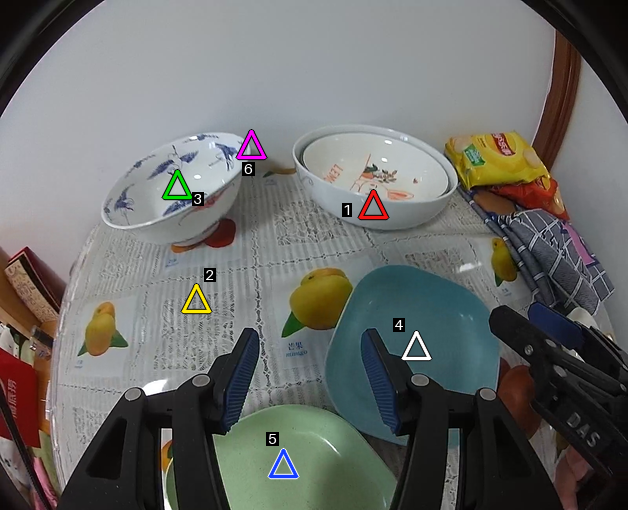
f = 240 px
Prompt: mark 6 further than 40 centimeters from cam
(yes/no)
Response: No

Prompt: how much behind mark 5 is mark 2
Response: Mark 2 is farther by 8.8 centimeters.

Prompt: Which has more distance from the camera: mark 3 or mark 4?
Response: That's mark 3.

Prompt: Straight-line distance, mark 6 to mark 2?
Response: They're about 22.7 centimeters apart.

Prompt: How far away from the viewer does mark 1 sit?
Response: Close to 19.8 centimeters.

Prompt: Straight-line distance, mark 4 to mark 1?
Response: That's roughly 12.6 centimeters.

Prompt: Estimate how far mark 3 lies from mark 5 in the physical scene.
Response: roughly 33.2 centimeters

